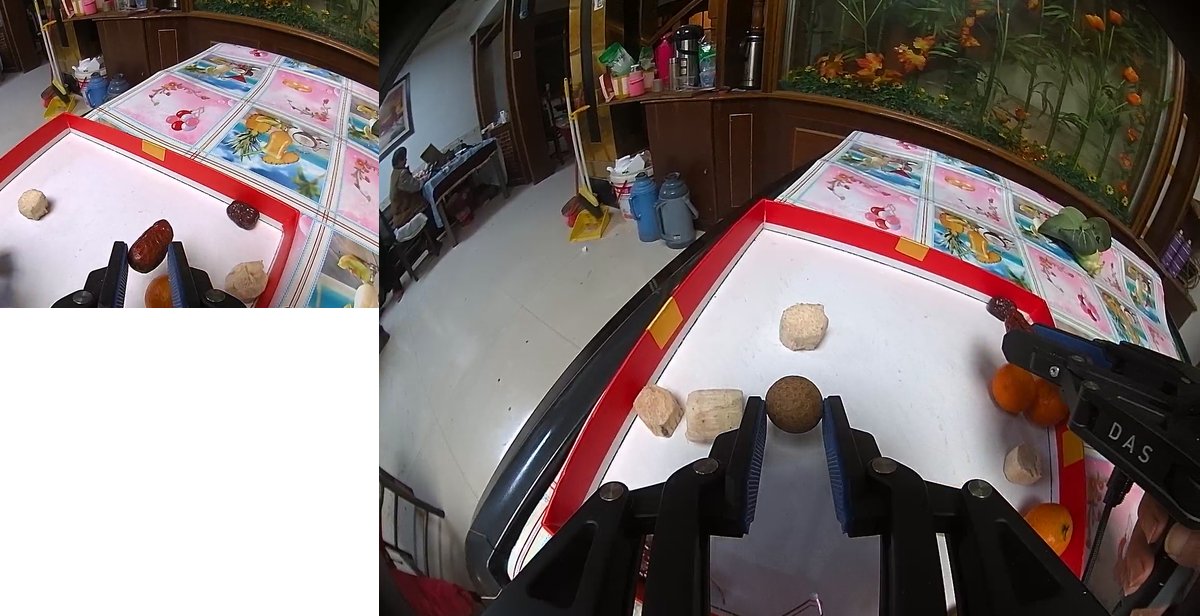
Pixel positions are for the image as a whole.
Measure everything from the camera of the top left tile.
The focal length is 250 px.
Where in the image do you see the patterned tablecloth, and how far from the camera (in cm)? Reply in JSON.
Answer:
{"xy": [281, 109], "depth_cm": 34.9}

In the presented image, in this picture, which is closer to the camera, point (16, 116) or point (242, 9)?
point (242, 9)

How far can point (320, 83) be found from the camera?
39.8 cm

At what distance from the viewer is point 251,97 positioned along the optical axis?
370 mm

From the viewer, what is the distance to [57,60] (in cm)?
193.9

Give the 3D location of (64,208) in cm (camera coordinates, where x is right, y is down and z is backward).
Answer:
(-10.7, 4.6, -19.3)

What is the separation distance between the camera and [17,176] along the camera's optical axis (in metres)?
0.22

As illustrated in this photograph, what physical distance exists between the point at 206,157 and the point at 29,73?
11.357 feet

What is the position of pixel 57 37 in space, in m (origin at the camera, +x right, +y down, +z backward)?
(-1.077, -1.053, -1.776)

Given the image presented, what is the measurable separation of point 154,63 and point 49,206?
1350 millimetres

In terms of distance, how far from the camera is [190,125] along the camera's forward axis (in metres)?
0.31

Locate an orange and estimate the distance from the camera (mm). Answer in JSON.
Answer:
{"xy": [157, 301], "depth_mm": 122}

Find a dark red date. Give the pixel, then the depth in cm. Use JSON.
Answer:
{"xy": [150, 246], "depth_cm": 11.5}

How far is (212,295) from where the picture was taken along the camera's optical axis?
0.07 metres

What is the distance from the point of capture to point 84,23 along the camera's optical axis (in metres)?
1.65

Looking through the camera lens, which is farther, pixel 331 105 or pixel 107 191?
pixel 331 105

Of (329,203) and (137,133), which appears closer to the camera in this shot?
(329,203)

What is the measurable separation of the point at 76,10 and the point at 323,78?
5.745ft

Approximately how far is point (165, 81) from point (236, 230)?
27.4 cm

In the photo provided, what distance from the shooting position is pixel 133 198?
0.671ft
